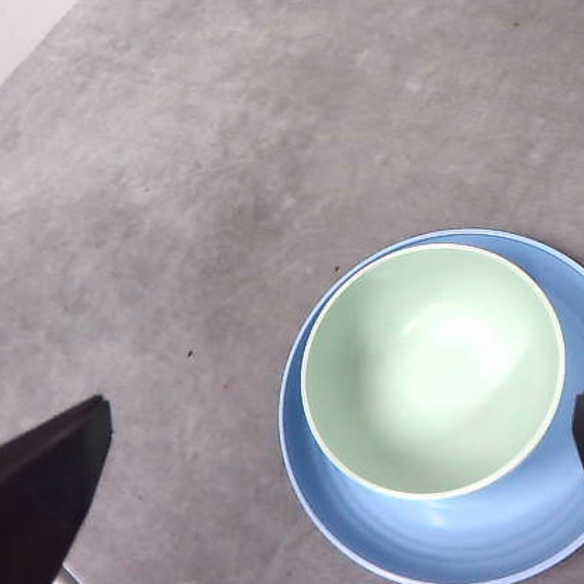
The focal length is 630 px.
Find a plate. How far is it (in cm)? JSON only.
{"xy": [541, 530], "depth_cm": 31.0}
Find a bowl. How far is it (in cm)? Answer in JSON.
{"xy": [432, 369], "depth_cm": 37.3}
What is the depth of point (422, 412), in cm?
36.3
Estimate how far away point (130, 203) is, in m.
0.557
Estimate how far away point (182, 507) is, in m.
0.394
